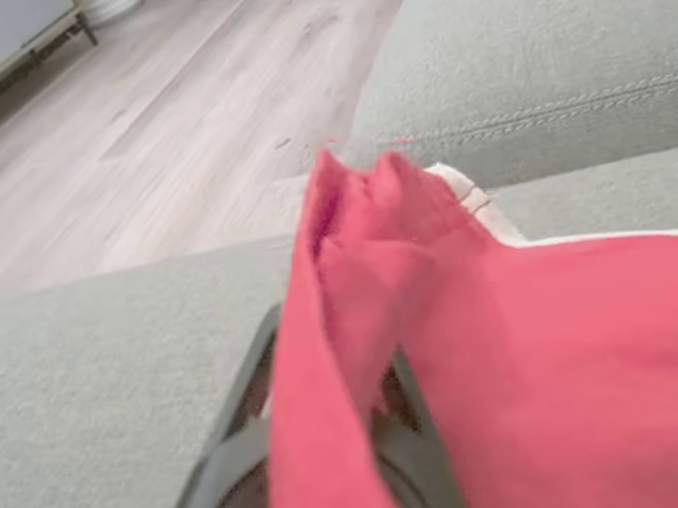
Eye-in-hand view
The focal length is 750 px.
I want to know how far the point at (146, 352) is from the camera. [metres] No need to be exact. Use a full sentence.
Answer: The point at (146, 352) appears at a camera distance of 0.32 metres.
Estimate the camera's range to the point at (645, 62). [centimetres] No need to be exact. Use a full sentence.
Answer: From the lens, the point at (645, 62) is about 43 centimetres away.
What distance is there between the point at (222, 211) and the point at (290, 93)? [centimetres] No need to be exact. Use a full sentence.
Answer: The distance from the point at (222, 211) to the point at (290, 93) is 45 centimetres.
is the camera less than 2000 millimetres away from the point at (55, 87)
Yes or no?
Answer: no
